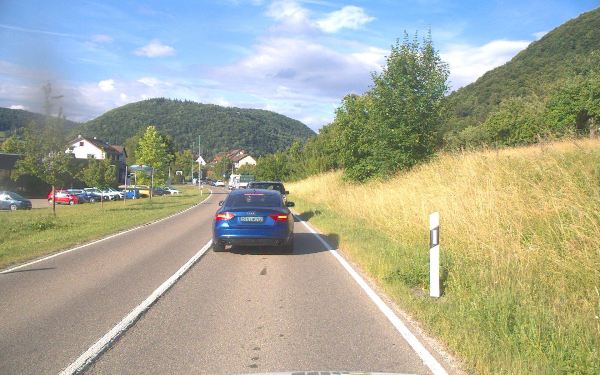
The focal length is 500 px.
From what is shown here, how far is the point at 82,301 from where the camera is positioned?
654cm

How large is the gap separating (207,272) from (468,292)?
4.47 meters

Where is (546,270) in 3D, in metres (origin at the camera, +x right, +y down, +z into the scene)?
(3.46, 1.18, 7.25)

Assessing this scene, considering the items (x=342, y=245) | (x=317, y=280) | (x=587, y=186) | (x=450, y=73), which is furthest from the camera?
(x=450, y=73)

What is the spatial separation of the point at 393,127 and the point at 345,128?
6972 mm

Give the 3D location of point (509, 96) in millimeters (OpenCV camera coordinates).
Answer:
(19790, -8092, 48704)

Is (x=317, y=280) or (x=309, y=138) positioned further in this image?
(x=309, y=138)

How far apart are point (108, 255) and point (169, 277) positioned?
2962 mm

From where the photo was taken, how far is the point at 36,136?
28.5 meters

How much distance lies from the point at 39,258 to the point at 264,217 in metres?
4.63

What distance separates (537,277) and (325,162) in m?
50.7

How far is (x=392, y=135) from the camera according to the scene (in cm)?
2930

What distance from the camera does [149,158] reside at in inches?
2247

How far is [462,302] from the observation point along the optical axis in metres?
6.06

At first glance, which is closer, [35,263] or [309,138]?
[35,263]

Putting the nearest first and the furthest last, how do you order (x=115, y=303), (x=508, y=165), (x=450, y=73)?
(x=115, y=303) < (x=508, y=165) < (x=450, y=73)

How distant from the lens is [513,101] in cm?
4941

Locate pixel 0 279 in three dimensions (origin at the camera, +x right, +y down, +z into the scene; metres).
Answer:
(-4.70, 1.40, 7.80)

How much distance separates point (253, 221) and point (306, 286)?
3.26m

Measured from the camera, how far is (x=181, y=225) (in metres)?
18.1

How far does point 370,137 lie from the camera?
28.6m

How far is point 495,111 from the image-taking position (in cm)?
5077
